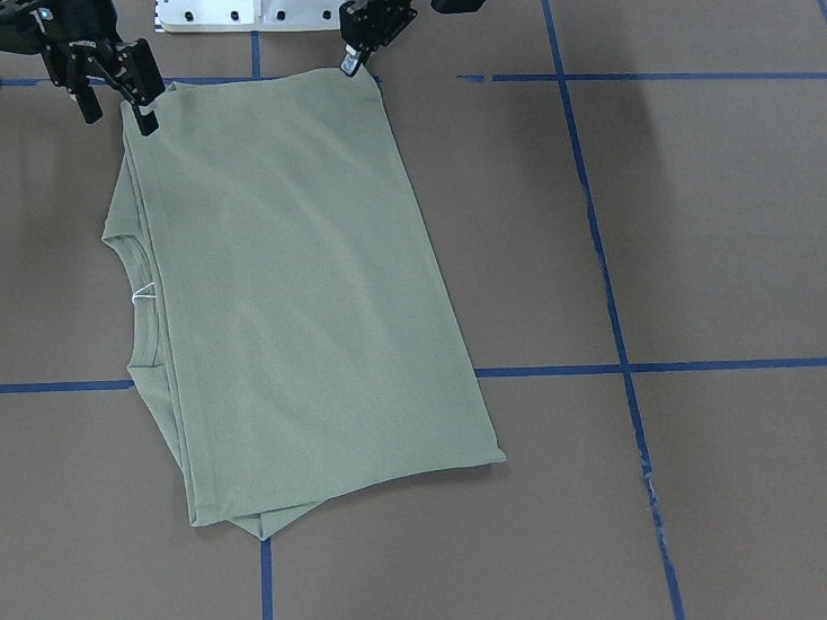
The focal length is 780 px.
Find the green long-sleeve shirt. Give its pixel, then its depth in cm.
(311, 350), 84.6 cm
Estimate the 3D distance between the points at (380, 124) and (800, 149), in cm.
54.5
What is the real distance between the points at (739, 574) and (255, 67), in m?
0.792
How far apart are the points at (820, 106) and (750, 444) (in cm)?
49.0
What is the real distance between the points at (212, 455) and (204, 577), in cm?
11.6
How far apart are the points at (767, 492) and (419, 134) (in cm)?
55.1
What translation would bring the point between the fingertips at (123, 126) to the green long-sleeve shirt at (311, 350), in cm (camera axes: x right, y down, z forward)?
20.9, 24.6, -1.9
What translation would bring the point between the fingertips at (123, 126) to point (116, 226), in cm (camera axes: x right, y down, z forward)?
-1.5, 10.8, 2.9
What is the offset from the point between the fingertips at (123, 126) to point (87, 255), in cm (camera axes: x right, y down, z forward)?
-4.7, 14.2, 2.3
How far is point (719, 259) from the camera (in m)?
0.918
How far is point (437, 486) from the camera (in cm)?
79.1
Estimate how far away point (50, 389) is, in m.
0.817
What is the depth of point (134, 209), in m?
0.902
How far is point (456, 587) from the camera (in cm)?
75.5
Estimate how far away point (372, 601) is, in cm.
74.7
